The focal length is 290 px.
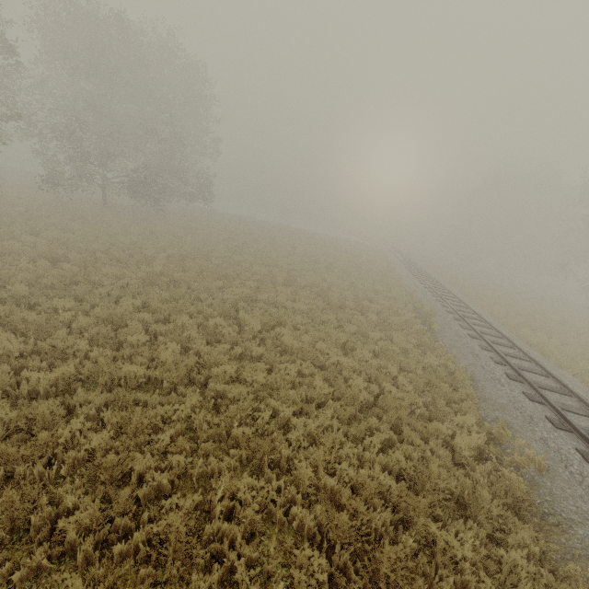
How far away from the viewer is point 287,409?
672 cm

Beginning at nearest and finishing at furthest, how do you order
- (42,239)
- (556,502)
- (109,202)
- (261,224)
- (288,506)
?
1. (288,506)
2. (556,502)
3. (42,239)
4. (109,202)
5. (261,224)

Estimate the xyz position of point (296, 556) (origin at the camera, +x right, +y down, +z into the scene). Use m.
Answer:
(0.03, 3.91, 4.40)

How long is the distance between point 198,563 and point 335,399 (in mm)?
4690

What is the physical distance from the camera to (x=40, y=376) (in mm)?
6070

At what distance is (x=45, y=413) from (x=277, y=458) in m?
4.29

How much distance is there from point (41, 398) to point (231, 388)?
384cm

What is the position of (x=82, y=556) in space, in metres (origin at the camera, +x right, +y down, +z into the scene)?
(-2.63, 3.25, 3.66)

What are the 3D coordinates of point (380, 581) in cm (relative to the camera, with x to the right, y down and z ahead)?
(116, 387, 397)

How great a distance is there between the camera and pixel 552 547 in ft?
17.0

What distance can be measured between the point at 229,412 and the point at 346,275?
17.4m

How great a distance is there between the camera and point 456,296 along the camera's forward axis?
2141 cm

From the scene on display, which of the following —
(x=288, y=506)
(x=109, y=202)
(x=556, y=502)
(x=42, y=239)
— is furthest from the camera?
(x=109, y=202)

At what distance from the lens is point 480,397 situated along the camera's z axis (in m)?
9.19

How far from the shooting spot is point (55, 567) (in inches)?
143

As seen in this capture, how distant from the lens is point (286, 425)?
22.4 ft

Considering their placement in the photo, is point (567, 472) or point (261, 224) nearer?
point (567, 472)

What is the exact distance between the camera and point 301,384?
27.2ft

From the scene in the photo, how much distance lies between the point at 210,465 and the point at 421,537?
3.75 metres

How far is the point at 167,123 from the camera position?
82.5 feet

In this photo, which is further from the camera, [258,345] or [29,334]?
[258,345]

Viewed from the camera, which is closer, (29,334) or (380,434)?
(380,434)
